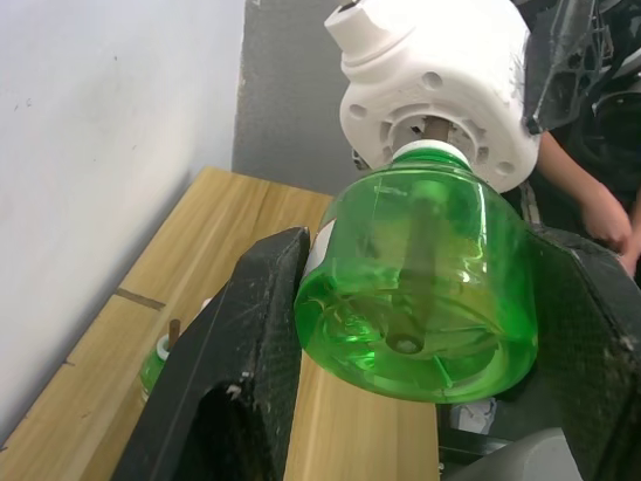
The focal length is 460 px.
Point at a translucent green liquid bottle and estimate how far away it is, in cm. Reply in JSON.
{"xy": [414, 309], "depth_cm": 7.6}
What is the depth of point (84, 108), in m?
0.34
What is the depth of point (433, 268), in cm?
7.3
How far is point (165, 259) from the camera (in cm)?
44.4
